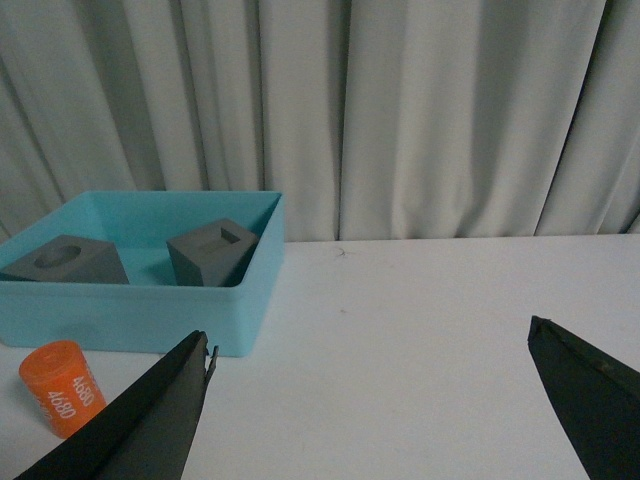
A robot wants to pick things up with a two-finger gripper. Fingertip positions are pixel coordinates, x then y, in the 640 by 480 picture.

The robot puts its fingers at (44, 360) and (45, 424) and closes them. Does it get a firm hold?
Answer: Yes

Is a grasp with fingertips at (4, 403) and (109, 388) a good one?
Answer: Yes

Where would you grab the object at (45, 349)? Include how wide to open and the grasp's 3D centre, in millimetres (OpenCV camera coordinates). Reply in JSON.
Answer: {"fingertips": [[18, 406], [101, 362]], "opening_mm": 69, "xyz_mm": [-233, 125, 356]}

